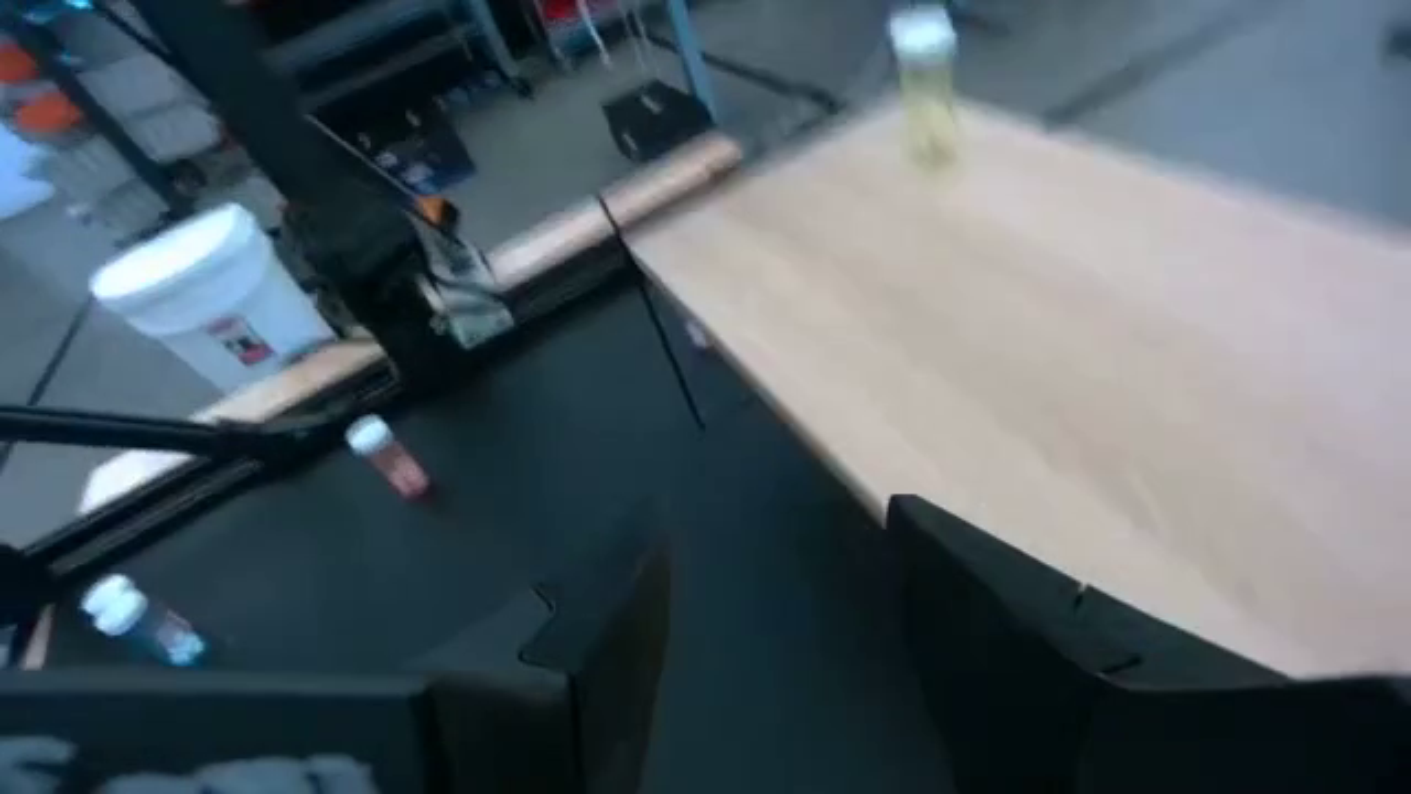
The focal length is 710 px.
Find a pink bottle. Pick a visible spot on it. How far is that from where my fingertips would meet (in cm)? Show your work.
Where the fingertips would meet: pixel (777, 522), depth ≈ 10.9 cm
Pink bottle: pixel (369, 437), depth ≈ 48.8 cm
Ahead = object depth - fingertip depth = 48.8 - 10.9 = 37.9 cm
Right of the fingertips ≈ -24.4 cm
Down from the fingertips ≈ 0.7 cm
Distance = √(ahead² + right² + down²) = √(37.9² + (-24.4)² + 0.7²) = 45.1 cm
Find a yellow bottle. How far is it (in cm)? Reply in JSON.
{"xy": [922, 31], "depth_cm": 32.5}
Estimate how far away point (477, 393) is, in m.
0.589
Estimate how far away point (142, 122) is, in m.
2.000
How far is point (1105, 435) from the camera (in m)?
0.214
